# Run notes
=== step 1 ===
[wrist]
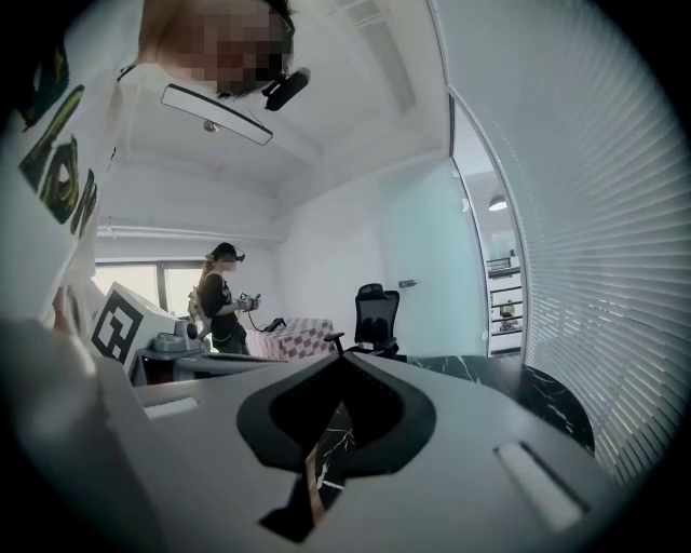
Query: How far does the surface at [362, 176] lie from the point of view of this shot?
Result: 2.07 metres, roughly.
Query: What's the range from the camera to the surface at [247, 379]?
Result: I'd estimate 0.06 metres.
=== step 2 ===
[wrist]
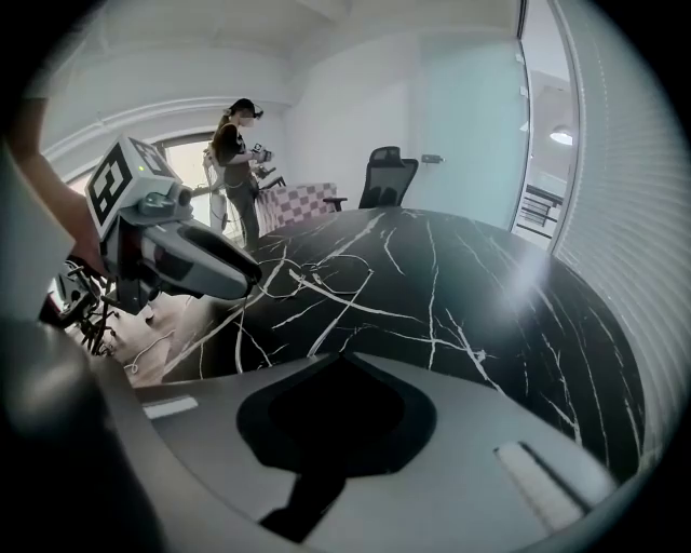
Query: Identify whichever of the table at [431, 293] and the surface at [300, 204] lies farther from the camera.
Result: The surface at [300, 204] is further.
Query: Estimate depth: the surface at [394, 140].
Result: Somewhere near 1.35 metres.
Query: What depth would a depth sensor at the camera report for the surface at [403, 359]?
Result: 0.12 metres.
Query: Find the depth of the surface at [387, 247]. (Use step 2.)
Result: About 0.29 metres from the camera.
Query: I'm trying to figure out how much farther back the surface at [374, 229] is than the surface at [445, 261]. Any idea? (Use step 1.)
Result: Close to 0.40 metres.
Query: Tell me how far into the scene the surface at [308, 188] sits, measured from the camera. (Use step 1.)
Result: 2.61 metres from the camera.
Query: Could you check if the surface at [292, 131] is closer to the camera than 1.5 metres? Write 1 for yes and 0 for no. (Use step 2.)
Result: 0
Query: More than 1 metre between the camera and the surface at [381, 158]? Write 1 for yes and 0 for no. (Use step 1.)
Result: 1
